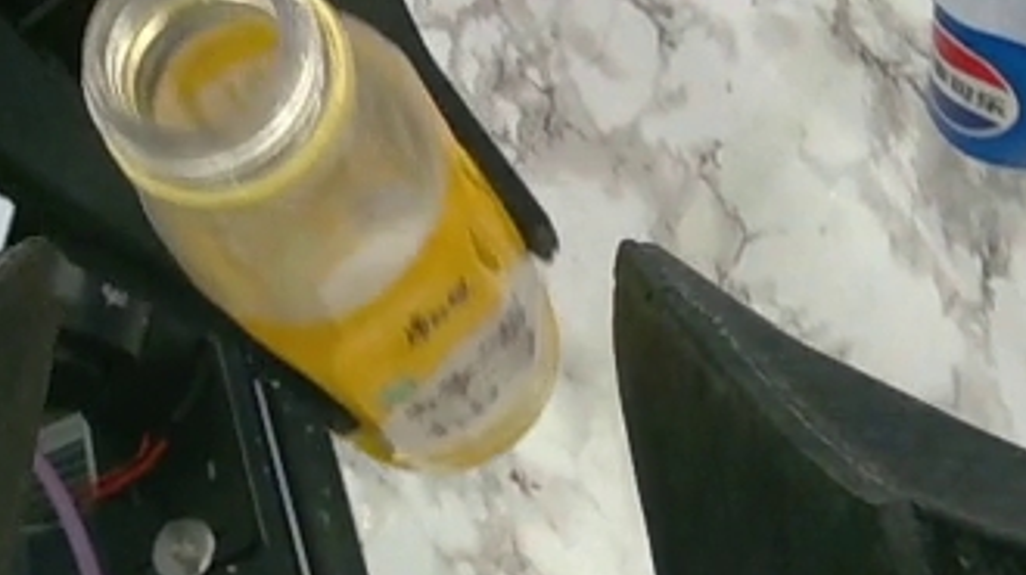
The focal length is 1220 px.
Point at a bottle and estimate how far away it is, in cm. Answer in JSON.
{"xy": [309, 184], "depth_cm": 14.5}
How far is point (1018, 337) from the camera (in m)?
0.49
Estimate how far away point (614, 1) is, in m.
0.65
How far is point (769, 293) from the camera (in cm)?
53.6
